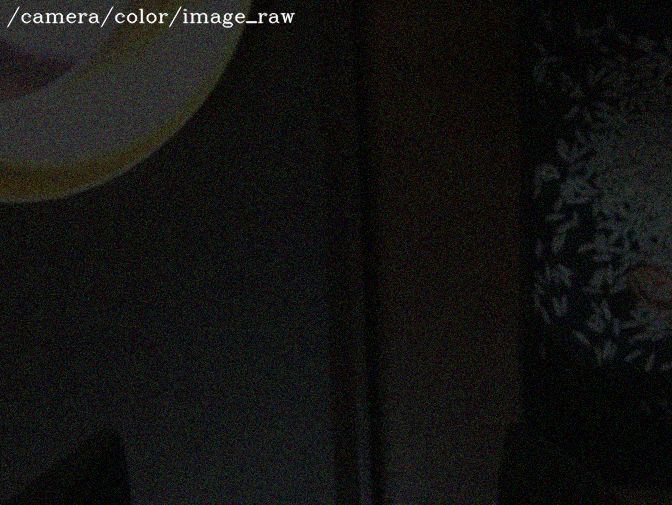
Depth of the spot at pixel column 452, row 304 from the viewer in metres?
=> 0.247 m
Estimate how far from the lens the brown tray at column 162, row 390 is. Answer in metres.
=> 0.261 m
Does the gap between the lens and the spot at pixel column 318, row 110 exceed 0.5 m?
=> no
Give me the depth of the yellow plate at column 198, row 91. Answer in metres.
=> 0.249 m
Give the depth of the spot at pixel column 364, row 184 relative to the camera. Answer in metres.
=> 0.250 m
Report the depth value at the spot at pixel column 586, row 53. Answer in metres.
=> 0.236 m
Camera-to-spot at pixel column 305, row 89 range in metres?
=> 0.249 m
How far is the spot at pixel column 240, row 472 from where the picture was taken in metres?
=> 0.258 m
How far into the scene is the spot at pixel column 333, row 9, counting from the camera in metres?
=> 0.246 m
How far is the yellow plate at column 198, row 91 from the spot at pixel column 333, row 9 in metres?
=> 0.058 m
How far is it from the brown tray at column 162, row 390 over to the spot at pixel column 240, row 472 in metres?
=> 0.043 m
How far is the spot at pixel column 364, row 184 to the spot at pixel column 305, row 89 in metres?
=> 0.041 m
